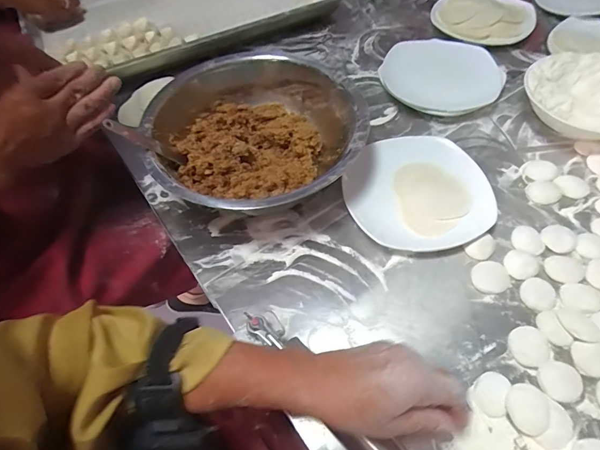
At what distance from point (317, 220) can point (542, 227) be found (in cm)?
27.2

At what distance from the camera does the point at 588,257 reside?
16.76 inches

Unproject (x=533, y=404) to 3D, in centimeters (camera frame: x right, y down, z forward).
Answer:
(21.2, 16.3, 34.0)

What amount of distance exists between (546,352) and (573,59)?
1.419 ft

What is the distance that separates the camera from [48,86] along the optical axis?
16.63 inches

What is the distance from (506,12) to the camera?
688 mm

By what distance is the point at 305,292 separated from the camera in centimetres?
42.7

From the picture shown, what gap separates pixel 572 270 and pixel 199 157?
0.460 m

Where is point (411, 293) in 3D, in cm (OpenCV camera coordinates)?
(12.6, 7.7, 42.2)

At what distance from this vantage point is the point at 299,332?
0.407 meters

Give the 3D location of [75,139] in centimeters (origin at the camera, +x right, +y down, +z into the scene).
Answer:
(-26.8, -10.2, 44.6)

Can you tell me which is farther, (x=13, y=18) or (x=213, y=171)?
(x=13, y=18)

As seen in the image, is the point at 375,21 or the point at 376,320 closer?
the point at 376,320

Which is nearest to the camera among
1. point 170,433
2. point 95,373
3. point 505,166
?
point 95,373

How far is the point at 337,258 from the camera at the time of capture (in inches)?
17.69

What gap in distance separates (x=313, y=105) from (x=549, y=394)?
0.454 meters

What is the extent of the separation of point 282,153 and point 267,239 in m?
0.128

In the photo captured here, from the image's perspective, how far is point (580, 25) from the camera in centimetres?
65.4

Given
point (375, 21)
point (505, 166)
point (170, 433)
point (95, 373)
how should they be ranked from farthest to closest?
point (375, 21), point (505, 166), point (170, 433), point (95, 373)

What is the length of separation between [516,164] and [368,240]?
244 mm

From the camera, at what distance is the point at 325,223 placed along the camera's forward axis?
0.480 m

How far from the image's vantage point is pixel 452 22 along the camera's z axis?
2.242 feet

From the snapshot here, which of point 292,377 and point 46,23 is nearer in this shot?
point 292,377
